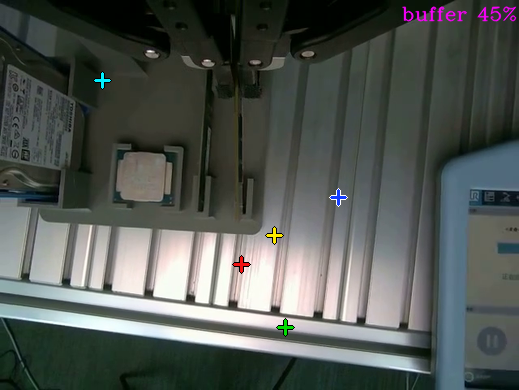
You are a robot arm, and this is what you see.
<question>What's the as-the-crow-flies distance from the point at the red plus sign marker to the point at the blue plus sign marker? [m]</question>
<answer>0.110</answer>
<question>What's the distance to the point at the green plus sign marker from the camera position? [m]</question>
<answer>0.292</answer>
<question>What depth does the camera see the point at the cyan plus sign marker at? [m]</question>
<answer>0.292</answer>
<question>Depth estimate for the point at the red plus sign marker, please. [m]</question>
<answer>0.296</answer>
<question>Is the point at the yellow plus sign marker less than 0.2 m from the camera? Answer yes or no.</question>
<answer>no</answer>
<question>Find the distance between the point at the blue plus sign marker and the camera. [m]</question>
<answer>0.297</answer>
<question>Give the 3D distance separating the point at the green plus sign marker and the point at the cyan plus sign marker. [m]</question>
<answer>0.283</answer>
